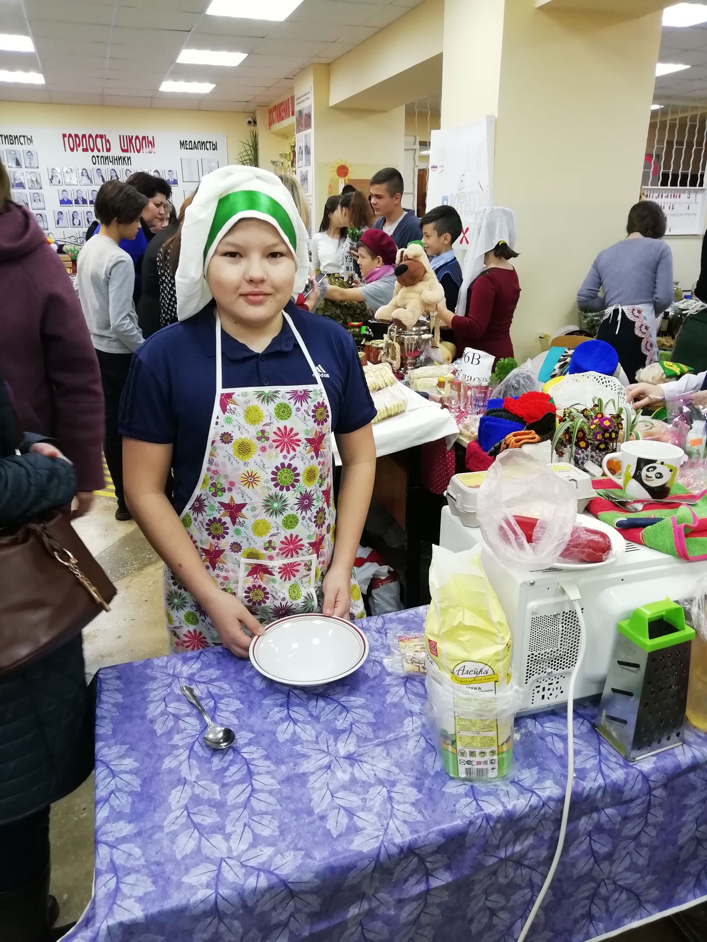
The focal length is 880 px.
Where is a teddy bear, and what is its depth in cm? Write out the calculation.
Pixel: (412, 288)
Edge pixels: (404, 326), (421, 246)
Size in the image = √((421 − 404)² + (326 − 246)²) = 82 px
Actual size ≈ 30.1 cm
Depth = focal length × actual size ÷ size in the image = 880 × 30.1 ÷ 82 = 323.0 cm
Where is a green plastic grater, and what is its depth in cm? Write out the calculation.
Pixel: (648, 682)
Edge pixels: (633, 761), (667, 599)
Size in the image = √((667 − 633)² + (761 − 599)²) = 166 px
Actual size ≈ 24.7 cm
Depth = focal length × actual size ÷ size in the image = 880 × 24.7 ÷ 166 = 130.9 cm
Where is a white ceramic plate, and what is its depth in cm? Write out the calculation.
Pixel: (309, 650)
Edge pixels: (251, 655), (368, 646)
Size in the image = √((368 − 251)² + (655 − 646)²) = 117 px
Actual size ≈ 20.4 cm
Depth = focal length × actual size ÷ size in the image = 880 × 20.4 ÷ 117 = 153.4 cm
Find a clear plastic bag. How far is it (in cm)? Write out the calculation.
Pixel: (525, 501)
Edge pixels: (511, 449), (539, 568)
Size in the image = √((539 − 511)² + (568 − 449)²) = 122 px
Actual size ≈ 19.3 cm
Depth = focal length × actual size ÷ size in the image = 880 × 19.3 ÷ 122 = 139.2 cm
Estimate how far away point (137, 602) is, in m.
3.44
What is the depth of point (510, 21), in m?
4.50
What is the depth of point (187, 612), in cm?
173.4
